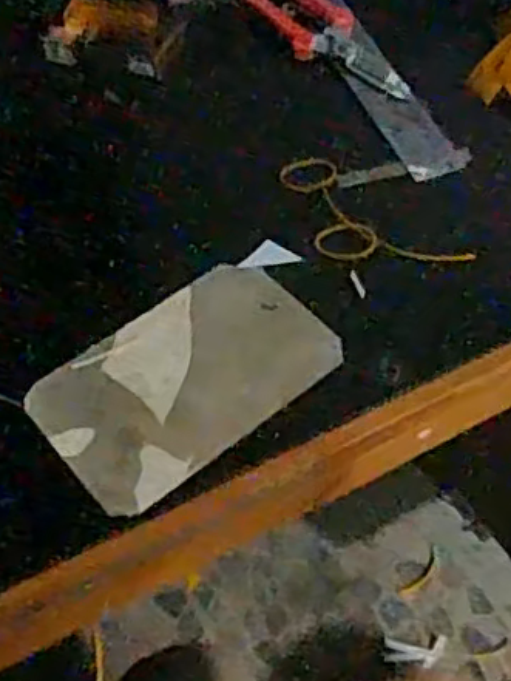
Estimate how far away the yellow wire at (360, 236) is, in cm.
52.3
